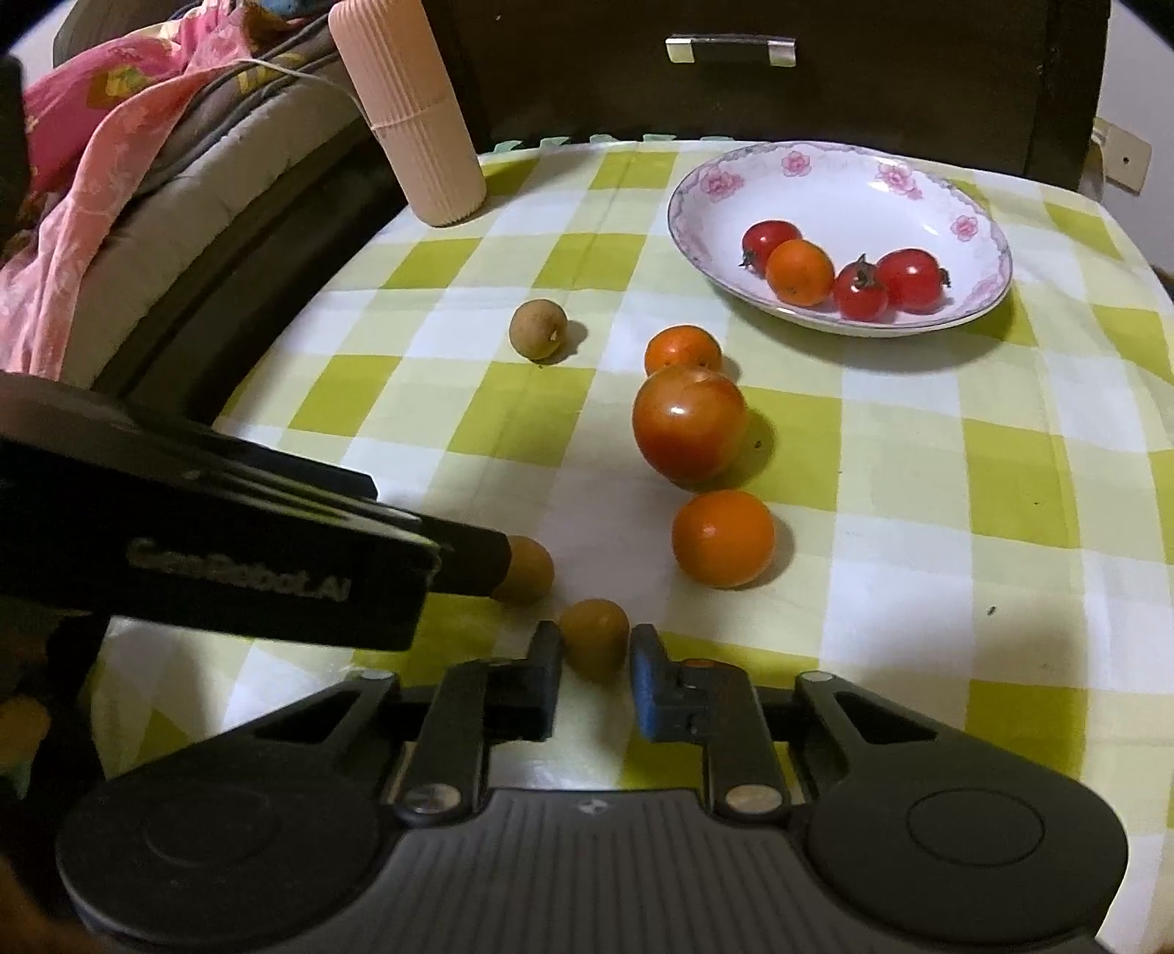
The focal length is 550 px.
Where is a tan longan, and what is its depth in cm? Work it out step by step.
Location: (537, 330)
Edge pixels: (523, 357), (555, 302)
Size in the image = sqrt((555 - 523)**2 + (357 - 302)**2) = 64 px
Actual size ~ 3.0 cm
Depth = focal length * actual size / size in the image = 550 * 3.0 / 64 = 25.8 cm
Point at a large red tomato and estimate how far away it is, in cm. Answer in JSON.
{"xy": [688, 424], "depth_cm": 18.3}
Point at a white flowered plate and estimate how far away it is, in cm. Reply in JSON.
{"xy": [866, 172], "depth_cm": 25.9}
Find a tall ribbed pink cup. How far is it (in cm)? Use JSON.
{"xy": [414, 110], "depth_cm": 26.0}
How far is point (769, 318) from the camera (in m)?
0.244
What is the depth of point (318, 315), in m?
0.319
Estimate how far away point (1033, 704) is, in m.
0.135
